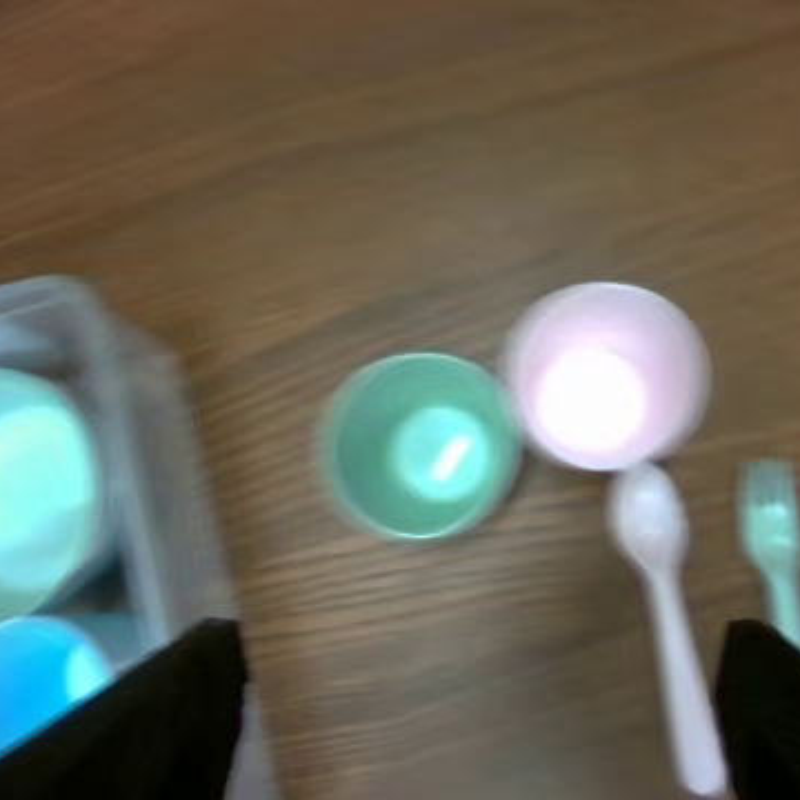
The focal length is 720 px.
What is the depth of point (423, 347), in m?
0.383
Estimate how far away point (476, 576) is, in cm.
36.5
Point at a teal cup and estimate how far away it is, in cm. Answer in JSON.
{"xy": [418, 443], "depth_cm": 37.4}
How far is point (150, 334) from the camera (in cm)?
39.8
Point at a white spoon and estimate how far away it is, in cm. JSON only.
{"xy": [645, 507], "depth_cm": 35.2}
